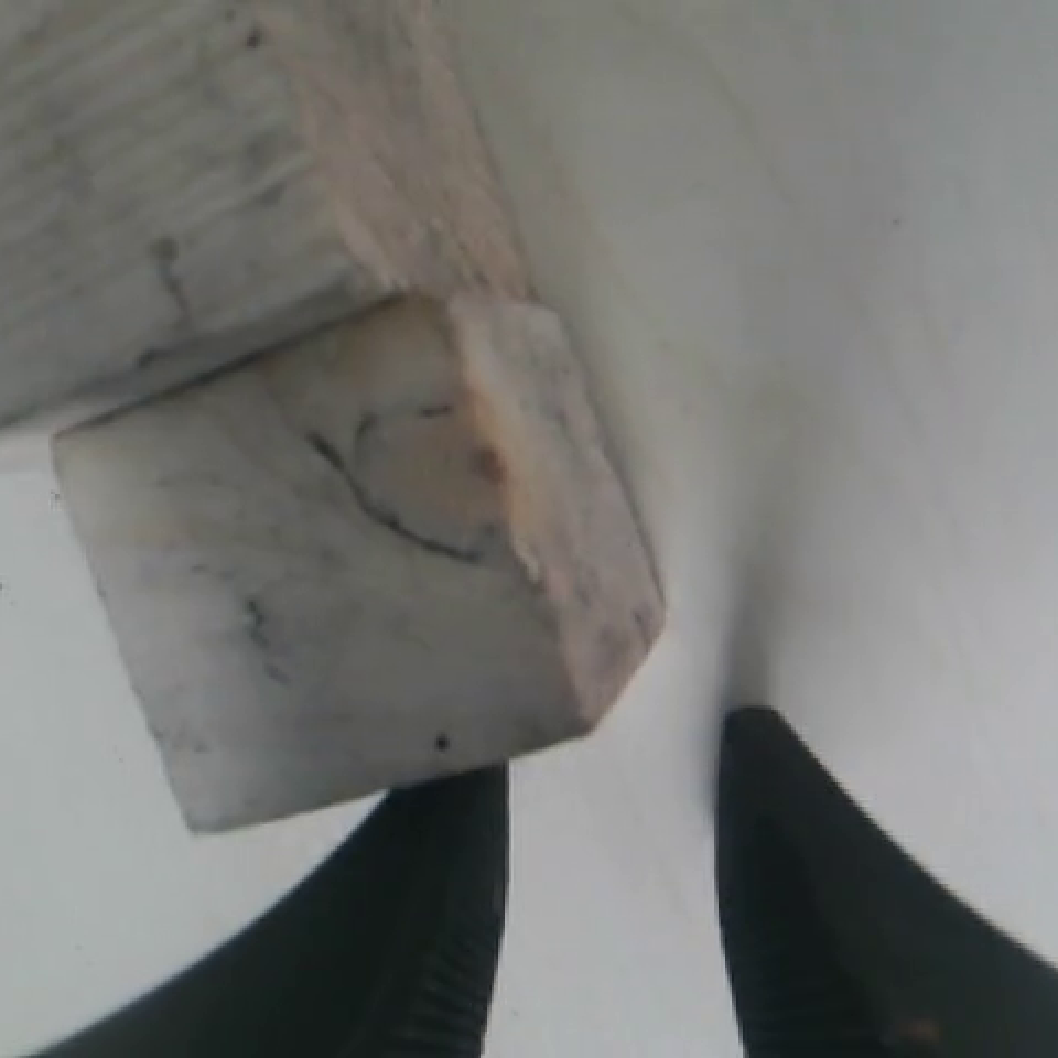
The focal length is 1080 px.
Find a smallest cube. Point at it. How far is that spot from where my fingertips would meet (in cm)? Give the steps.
Where the fingertips would meet: at (604, 773), depth ≈ 12.0 cm
Smallest cube: at (360, 598), depth ≈ 8.6 cm
Ahead = object depth - fingertip depth = 8.6 - 12.0 = -3.4 cm
Right of the fingertips ≈ -1.9 cm
Down from the fingertips ≈ -2.3 cm
Total distance = √(ahead² + right² + down²) = √((-3.4)² + (-1.9)² + (-2.3)²) = 4.5 cm
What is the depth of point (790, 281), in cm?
12.0
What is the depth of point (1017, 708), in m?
0.118
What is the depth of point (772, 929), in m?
0.092
